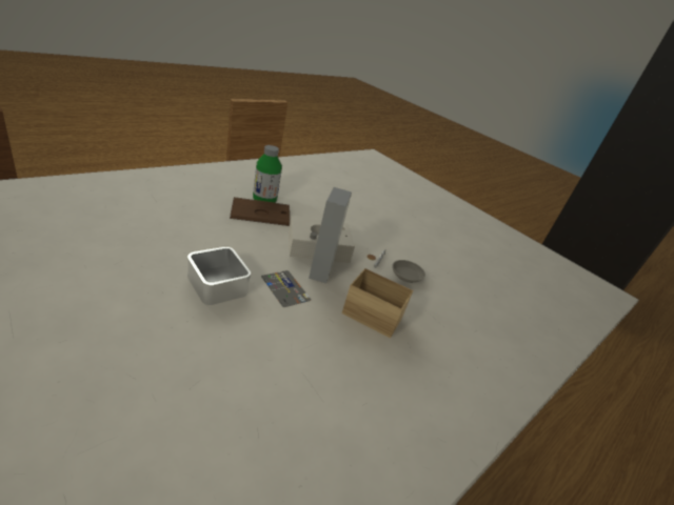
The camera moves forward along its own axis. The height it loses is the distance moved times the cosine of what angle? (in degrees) 58°
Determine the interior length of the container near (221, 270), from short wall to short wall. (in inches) 3.1 inches
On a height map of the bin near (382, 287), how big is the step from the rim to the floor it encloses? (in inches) 2.3 inches
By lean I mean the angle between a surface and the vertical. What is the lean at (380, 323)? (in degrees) 0°
